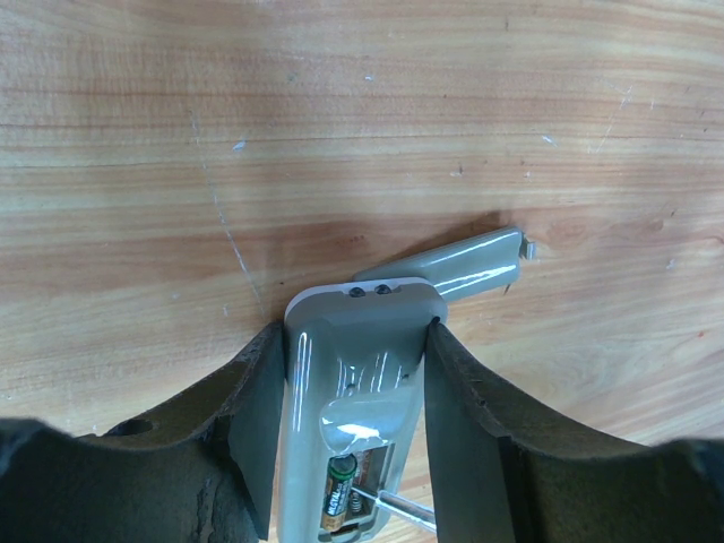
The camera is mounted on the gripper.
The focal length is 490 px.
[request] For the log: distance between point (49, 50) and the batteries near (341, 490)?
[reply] 0.15 m
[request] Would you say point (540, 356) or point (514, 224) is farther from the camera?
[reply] point (540, 356)
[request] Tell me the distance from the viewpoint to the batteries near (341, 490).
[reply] 0.17 m
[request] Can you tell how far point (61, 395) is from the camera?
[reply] 0.13 m
